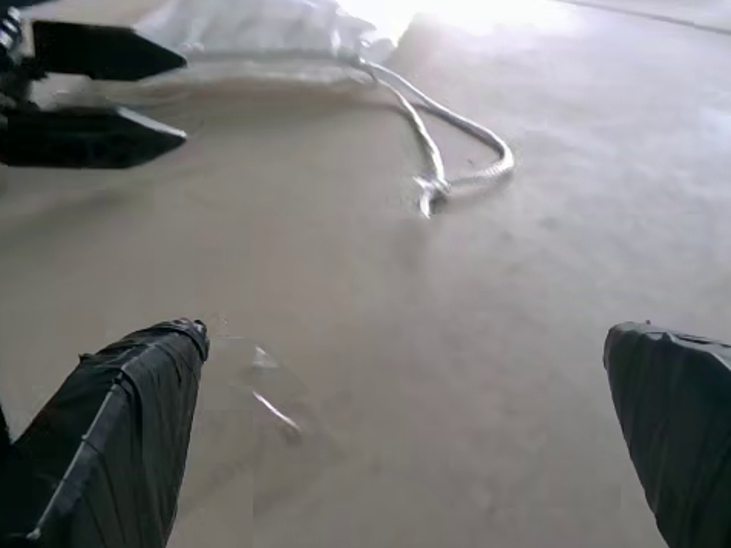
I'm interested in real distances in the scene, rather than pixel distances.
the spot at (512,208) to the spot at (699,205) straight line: 6.2cm.
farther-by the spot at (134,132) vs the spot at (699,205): 4.0cm.
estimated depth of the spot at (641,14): 36.3cm.
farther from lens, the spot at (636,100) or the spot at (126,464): The spot at (636,100).
